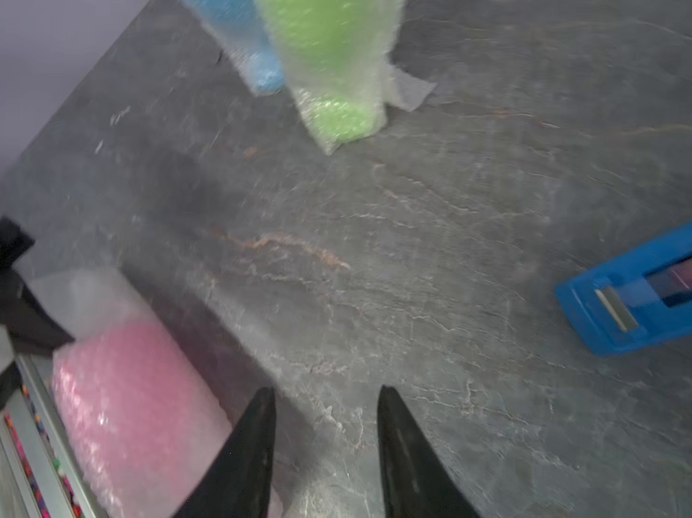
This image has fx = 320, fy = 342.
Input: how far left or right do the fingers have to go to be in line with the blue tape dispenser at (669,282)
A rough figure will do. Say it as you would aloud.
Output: Twenty-one centimetres right
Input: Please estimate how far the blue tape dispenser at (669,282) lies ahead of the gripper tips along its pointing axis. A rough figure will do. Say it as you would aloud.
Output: Ten centimetres
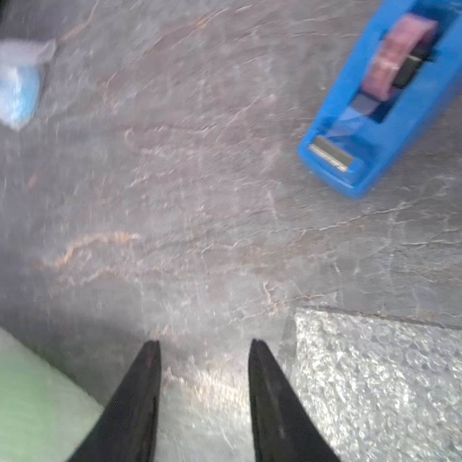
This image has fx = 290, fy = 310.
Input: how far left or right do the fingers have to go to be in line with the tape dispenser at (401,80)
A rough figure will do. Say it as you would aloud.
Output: Eleven centimetres right
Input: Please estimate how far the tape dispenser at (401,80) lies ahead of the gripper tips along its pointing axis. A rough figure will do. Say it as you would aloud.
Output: Eleven centimetres
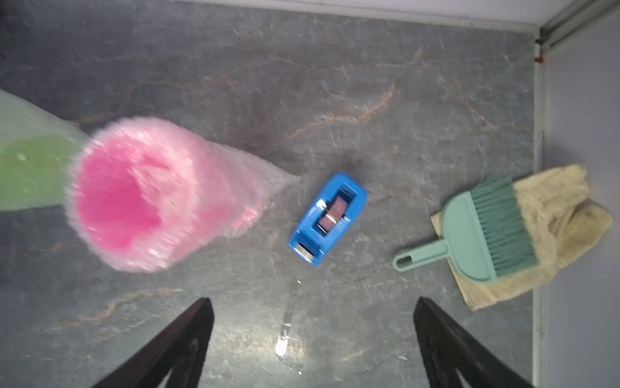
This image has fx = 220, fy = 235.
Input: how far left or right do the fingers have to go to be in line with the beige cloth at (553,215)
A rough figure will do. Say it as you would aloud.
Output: Thirty-five centimetres right
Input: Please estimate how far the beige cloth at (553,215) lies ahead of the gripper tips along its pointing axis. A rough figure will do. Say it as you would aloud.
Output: Twenty-one centimetres
